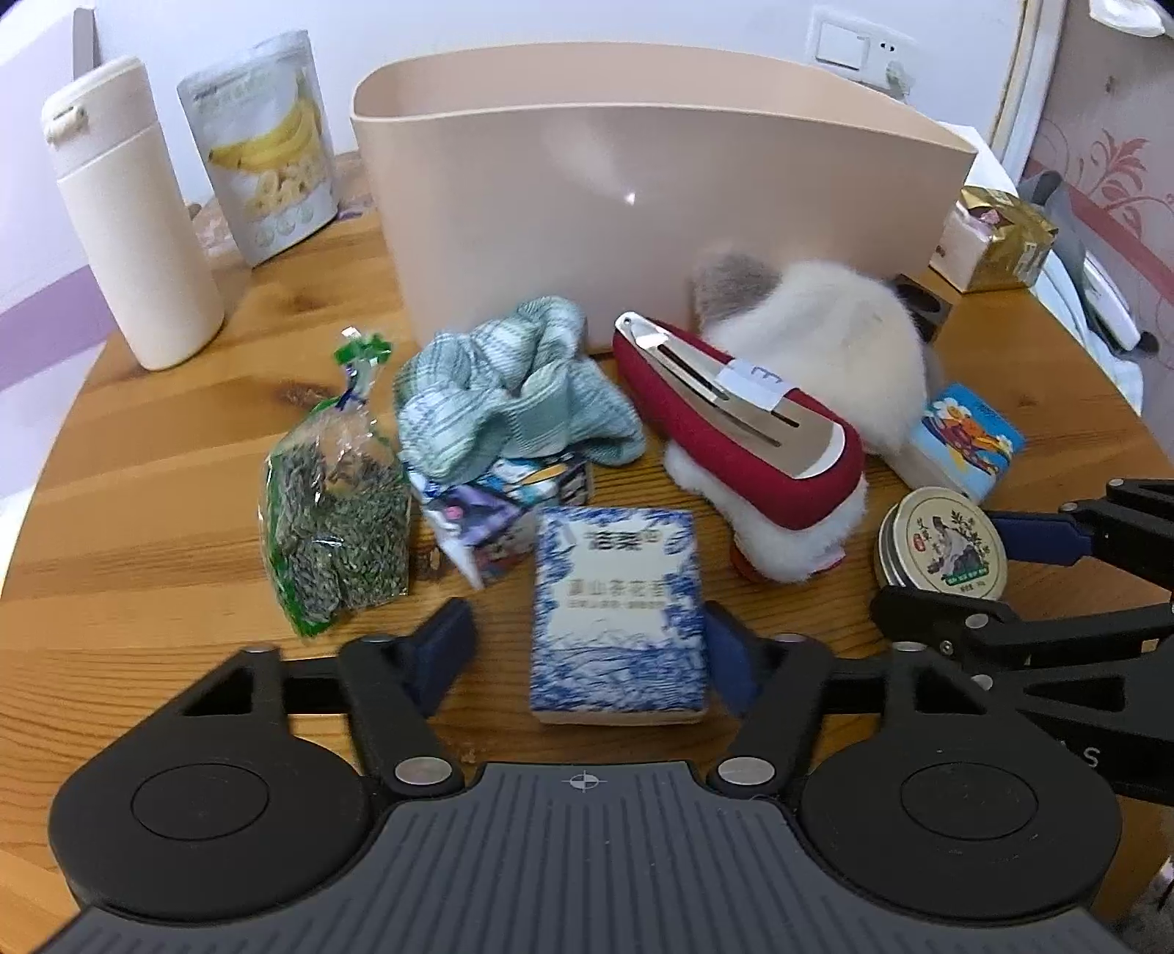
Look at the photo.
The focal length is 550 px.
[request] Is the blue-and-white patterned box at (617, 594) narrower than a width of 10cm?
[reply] Yep
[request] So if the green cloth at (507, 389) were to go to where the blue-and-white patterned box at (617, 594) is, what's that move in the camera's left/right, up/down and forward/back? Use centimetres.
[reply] Right 3.3cm, down 5.9cm, back 3.0cm
